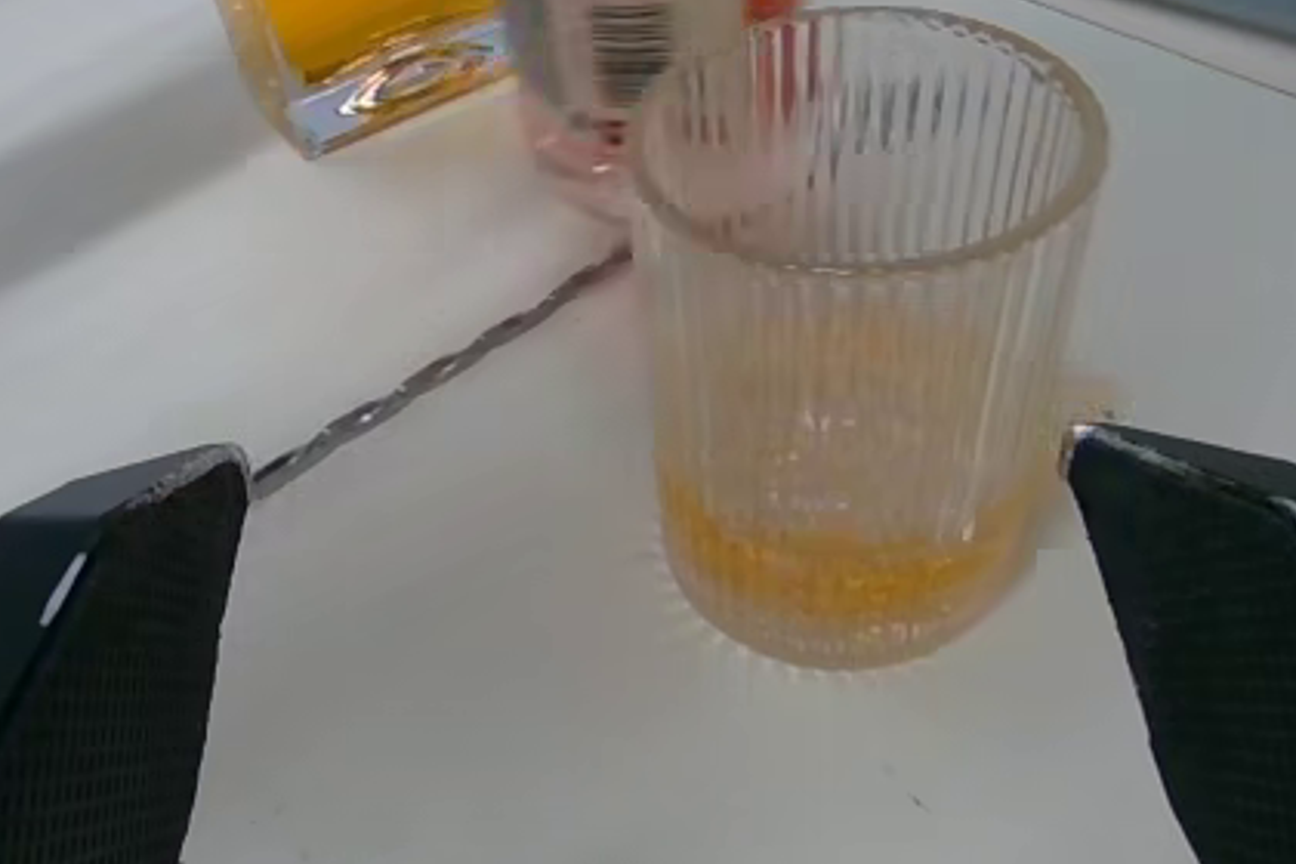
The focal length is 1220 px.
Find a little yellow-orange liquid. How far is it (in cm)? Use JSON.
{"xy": [834, 541], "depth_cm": 19.5}
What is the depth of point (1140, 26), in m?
0.347
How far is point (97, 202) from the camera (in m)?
0.350
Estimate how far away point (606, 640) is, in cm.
22.8
